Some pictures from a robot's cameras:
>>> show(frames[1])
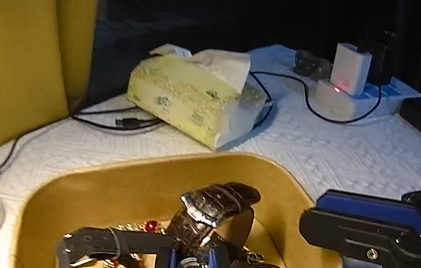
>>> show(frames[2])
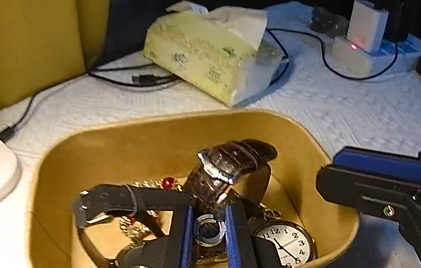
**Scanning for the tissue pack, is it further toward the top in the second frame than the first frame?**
Yes.

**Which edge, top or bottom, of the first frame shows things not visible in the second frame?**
Top.

